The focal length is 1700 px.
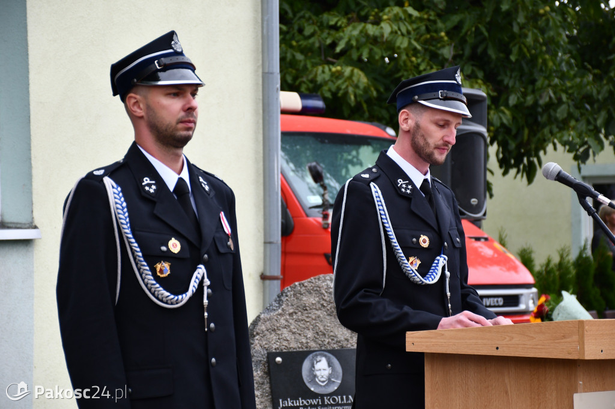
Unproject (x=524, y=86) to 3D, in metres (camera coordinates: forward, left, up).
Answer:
(20.17, -2.57, 1.41)

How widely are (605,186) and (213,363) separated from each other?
107ft

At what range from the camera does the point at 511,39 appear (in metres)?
19.7

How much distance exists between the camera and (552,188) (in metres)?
38.9

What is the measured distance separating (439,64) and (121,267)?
46.2 feet

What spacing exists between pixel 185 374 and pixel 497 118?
1388cm

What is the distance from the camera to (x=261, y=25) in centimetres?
1165

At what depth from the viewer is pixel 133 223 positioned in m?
5.26

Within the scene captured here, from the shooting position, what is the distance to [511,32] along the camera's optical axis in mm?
19484

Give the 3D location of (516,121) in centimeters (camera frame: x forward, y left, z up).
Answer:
(2009, -247, 98)

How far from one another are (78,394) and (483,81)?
1526 centimetres

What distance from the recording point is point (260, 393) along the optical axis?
9.37 m

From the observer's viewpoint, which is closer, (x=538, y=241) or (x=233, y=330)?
(x=233, y=330)

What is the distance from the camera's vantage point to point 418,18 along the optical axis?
61.7ft

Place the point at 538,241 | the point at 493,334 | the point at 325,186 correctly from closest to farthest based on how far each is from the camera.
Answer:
the point at 493,334
the point at 325,186
the point at 538,241

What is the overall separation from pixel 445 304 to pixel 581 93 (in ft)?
47.5

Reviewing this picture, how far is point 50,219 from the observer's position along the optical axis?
9.66 m

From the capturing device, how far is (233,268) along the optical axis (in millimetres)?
5871

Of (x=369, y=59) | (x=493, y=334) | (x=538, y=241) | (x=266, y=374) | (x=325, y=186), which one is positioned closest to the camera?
(x=493, y=334)

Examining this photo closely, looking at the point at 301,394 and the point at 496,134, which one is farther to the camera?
the point at 496,134

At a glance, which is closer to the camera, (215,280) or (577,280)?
(215,280)

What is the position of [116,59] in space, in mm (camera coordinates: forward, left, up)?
(10336, 1161, 883)

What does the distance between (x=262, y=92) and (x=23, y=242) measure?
2645 millimetres
